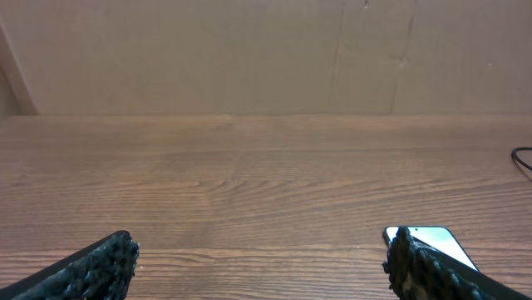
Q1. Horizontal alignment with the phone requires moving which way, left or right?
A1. Right, judging by the image.

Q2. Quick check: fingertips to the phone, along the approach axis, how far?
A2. Around 15.7 cm to go.

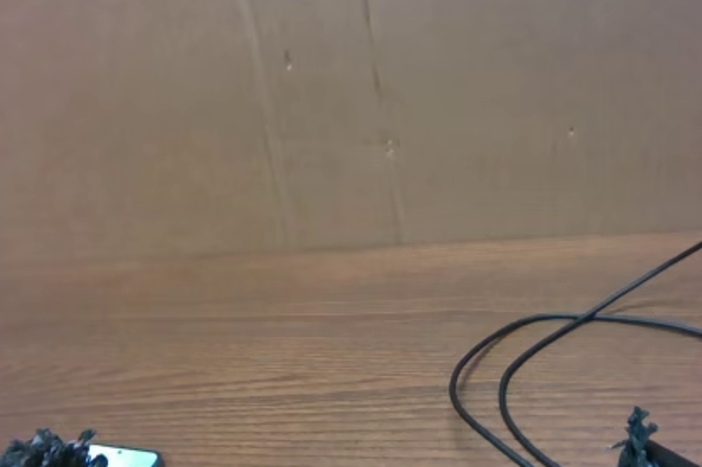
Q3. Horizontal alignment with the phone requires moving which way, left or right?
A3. Left, judging by the image.

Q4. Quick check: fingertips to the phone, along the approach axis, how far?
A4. Around 21.1 cm to go.

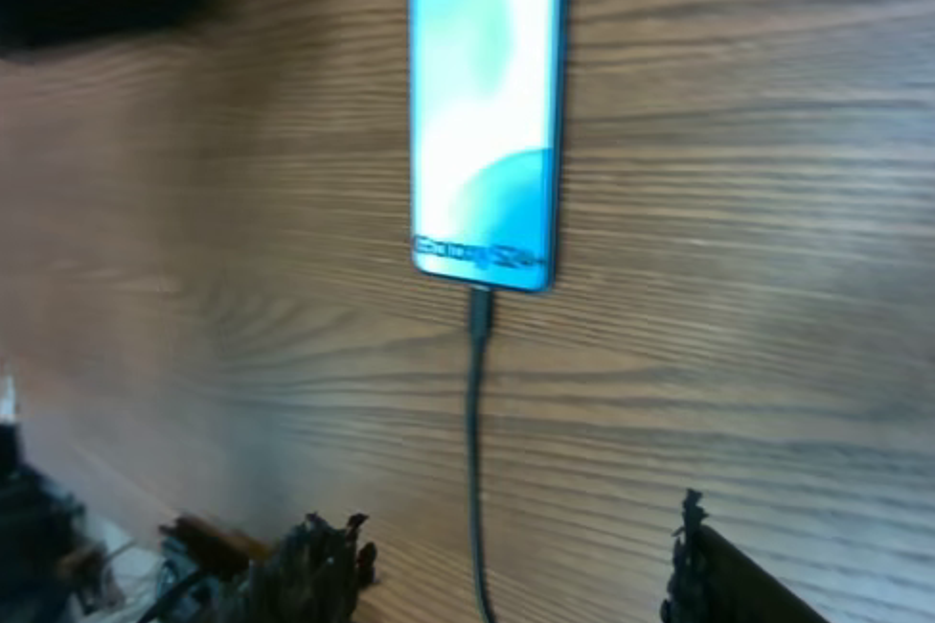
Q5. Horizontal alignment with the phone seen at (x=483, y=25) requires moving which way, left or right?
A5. Left, judging by the image.

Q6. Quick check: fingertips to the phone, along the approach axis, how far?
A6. Around 19.7 cm to go.

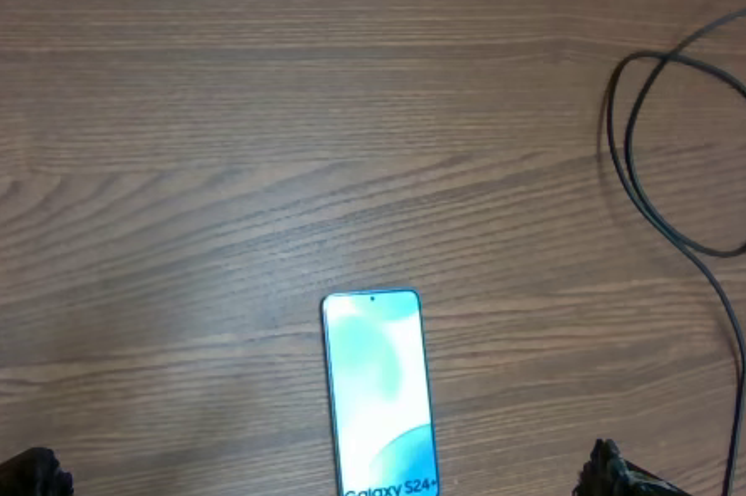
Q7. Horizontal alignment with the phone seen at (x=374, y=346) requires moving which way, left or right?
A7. Right, judging by the image.

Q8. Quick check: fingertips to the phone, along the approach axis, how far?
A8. Around 26.8 cm to go.

